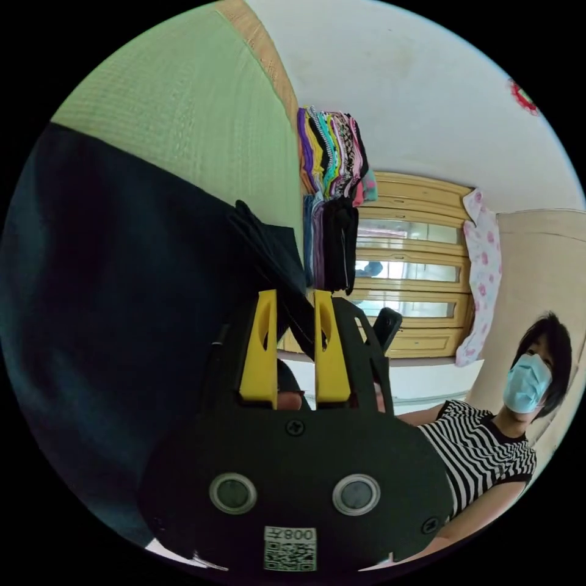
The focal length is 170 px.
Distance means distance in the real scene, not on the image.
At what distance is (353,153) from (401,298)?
1823 millimetres

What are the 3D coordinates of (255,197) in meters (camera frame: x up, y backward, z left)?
(0.261, -0.390, 0.107)

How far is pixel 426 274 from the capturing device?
5.913 feet

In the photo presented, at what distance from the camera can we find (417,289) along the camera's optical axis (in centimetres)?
189.2

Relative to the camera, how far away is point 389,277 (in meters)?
1.950

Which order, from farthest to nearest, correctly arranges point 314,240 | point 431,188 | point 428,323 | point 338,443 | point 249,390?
point 428,323 > point 431,188 > point 314,240 > point 249,390 > point 338,443

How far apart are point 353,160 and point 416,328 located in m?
2.181

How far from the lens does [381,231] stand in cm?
177.2

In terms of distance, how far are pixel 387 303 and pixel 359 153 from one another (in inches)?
70.14

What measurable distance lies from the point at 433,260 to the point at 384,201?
0.953m

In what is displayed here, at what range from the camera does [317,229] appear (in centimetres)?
88.8

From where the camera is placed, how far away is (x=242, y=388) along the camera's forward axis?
6.5 centimetres

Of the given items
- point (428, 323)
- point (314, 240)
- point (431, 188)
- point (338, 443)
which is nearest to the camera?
point (338, 443)

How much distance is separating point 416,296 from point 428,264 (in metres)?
0.448

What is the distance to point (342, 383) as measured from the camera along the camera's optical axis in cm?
6.7

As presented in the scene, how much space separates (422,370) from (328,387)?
2.765m

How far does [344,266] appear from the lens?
3.070 ft

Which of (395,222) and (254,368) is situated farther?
(395,222)

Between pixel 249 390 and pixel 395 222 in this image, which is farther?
pixel 395 222

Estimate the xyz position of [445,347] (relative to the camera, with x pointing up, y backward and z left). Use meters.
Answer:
(-0.714, -1.896, -2.195)

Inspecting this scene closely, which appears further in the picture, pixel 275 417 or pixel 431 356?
pixel 431 356

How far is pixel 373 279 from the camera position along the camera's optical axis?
2.015m

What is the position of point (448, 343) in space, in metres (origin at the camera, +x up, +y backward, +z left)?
(-0.646, -1.867, -2.224)
